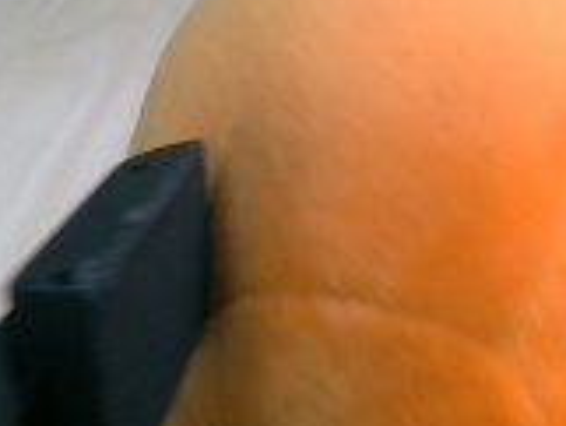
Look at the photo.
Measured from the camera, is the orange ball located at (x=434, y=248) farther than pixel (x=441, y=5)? No.
